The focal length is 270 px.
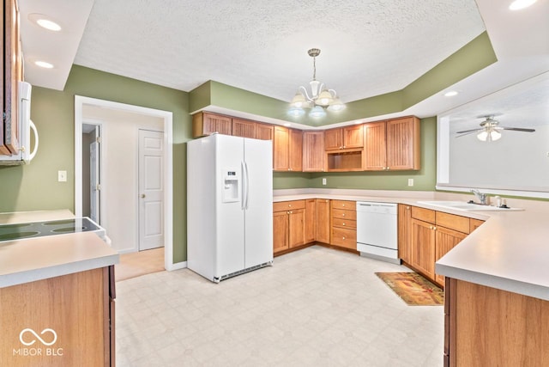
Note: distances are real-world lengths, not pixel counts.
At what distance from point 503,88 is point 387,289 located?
7.89 feet

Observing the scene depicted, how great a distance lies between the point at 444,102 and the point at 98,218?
205 inches

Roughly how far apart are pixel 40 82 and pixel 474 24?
13.0 feet

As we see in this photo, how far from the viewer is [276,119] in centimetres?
422

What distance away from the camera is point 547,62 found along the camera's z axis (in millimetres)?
2049

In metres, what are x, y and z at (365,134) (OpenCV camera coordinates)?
(1.53, -0.82, 4.44)

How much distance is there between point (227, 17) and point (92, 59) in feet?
5.40

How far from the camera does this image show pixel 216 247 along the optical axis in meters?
3.19

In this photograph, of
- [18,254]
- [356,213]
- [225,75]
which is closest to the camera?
[18,254]

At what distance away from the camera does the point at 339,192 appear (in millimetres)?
5094

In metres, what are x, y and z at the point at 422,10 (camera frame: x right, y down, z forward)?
(1.13, -1.32, 2.03)

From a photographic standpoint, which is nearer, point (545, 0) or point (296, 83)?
point (545, 0)

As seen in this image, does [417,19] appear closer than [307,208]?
Yes

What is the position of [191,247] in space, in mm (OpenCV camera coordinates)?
(-1132, 868, 3627)

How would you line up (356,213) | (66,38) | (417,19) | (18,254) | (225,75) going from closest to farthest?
(18,254), (66,38), (417,19), (225,75), (356,213)

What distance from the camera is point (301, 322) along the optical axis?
229 cm

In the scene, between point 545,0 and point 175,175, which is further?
point 175,175

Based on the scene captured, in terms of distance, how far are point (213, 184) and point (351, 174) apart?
2.78 meters

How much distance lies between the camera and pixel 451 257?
1.04 m

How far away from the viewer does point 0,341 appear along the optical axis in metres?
0.94

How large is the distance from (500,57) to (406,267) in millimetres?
2717

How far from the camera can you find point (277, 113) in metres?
4.21

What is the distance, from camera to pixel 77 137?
2.88 meters
